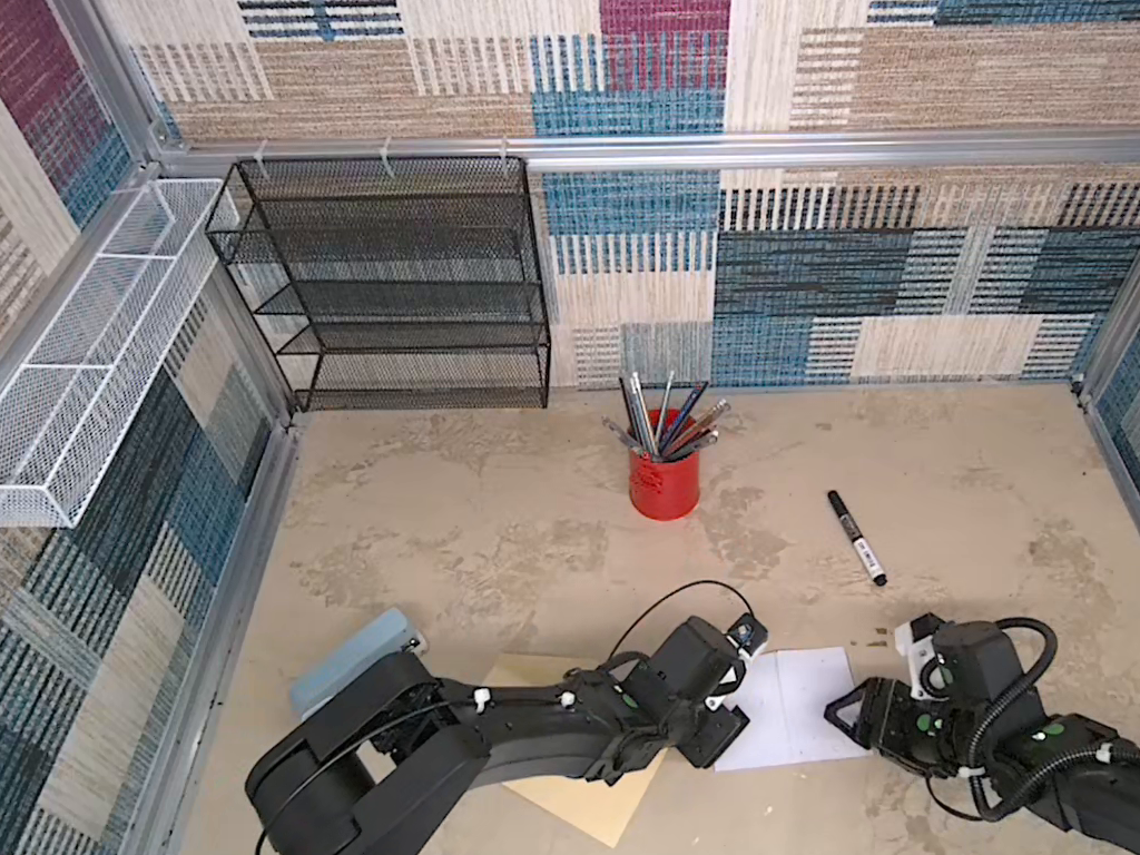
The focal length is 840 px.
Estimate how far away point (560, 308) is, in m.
1.156
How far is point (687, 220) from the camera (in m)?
1.056
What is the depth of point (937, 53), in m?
0.892
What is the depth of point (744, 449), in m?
1.169
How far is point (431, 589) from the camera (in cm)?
103.2
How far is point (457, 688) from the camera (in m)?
0.537
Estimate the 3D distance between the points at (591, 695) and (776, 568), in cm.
44.3
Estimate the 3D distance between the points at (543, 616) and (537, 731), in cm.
45.0
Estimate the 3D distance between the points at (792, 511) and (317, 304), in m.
0.686
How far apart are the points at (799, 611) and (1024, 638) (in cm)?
25.9
